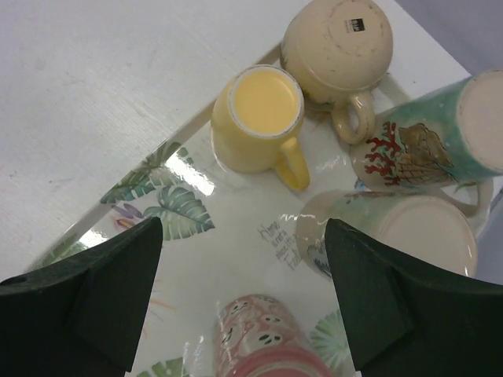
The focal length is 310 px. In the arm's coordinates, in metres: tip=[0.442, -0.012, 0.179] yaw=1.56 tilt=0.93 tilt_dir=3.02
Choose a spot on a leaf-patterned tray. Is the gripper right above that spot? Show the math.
Leaf-patterned tray: pixel (229, 247)
Where the gripper would land: (221, 214)
Offset right in the image: about 0.009 m
Offset up in the image: about -0.033 m
Image right, in the arm's axes = (cos(yaw), sin(yaw)) = (cos(1.56), sin(1.56)) = (0.011, 1.000)
Image up, in the arm's axes = (-sin(yaw), cos(yaw)) = (-1.000, 0.011)
Move = offset right * image right + offset up * image up = 0.009 * (0.011, 1.000) + (-0.033) * (-1.000, 0.011) = (0.033, 0.009) m
New position = tip + move = (0.442, -0.012) + (0.033, 0.009) = (0.475, -0.003) m
Distance to move = sqrt(0.033^2 + 0.009^2) = 0.034 m
Lined up (within 0.02 m)? 0.034 >= 0.02, so no
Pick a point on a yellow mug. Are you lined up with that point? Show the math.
Yellow mug: pixel (257, 117)
Where the gripper would land: (221, 214)
Offset right in the image: about 0.018 m
Offset up in the image: about 0.073 m
Image right, in the arm's axes = (cos(yaw), sin(yaw)) = (cos(1.56), sin(1.56)) = (0.011, 1.000)
Image up, in the arm's axes = (-sin(yaw), cos(yaw)) = (-1.000, 0.011)
Move = offset right * image right + offset up * image up = 0.018 * (0.011, 1.000) + 0.073 * (-1.000, 0.011) = (-0.073, 0.019) m
New position = tip + move = (0.442, -0.012) + (-0.073, 0.019) = (0.369, 0.007) m
Distance to move = sqrt((-0.073)^2 + 0.019^2) = 0.075 m
Lined up (within 0.02 m)? 0.075 >= 0.02, so no
